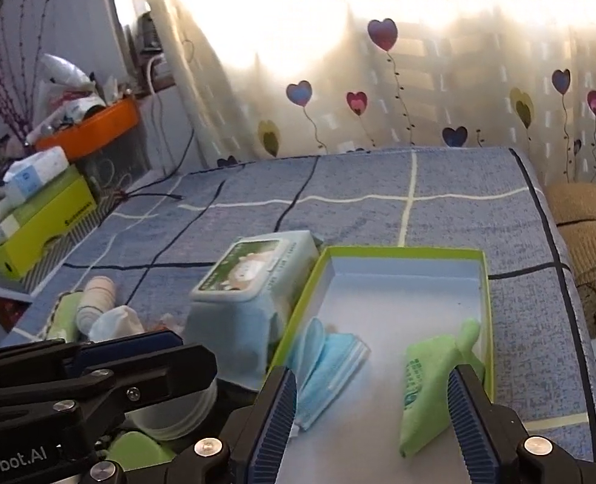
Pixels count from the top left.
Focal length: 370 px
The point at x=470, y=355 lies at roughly 0.222 m from the camera.
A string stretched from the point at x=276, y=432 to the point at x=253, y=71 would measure 0.686 m.
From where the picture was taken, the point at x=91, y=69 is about 0.841 m away.
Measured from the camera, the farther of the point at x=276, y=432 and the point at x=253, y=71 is the point at x=253, y=71.
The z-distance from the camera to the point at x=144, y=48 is 0.793 m.
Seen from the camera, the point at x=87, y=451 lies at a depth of 0.080 m.
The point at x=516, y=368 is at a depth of 0.232 m.
